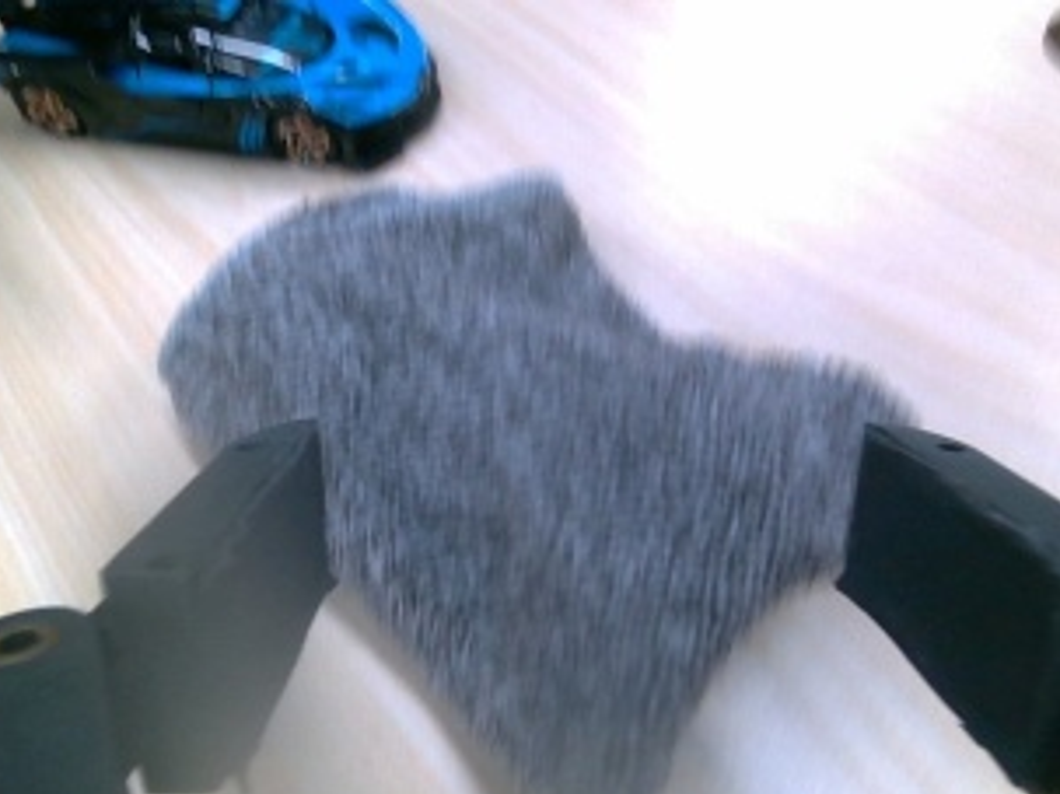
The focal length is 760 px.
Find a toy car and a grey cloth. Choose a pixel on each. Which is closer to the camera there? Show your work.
Toy car: at (295, 78), depth ≈ 23.2 cm
Grey cloth: at (589, 477), depth ≈ 17.1 cm
Compare the depths: 17.1 < 23.2
Closer to the camera: grey cloth
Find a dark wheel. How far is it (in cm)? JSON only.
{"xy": [43, 110], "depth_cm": 25.0}
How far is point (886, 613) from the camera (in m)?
0.085
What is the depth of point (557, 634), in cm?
15.2
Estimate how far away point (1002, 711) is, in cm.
7.0
